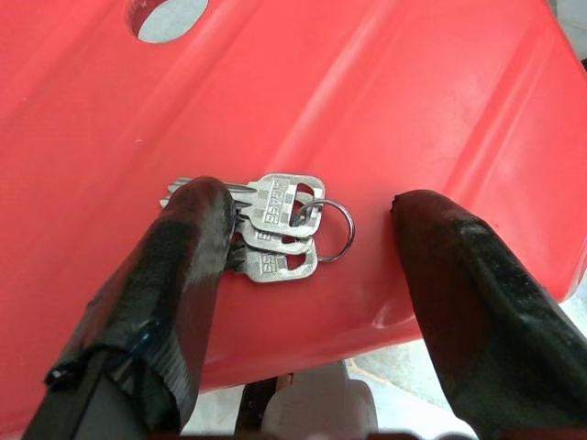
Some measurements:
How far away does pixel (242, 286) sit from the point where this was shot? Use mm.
101
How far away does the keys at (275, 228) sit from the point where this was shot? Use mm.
96
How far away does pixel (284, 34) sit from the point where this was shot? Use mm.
123
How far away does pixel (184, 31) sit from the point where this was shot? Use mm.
129
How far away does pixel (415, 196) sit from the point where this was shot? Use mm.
92
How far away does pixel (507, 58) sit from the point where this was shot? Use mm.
117
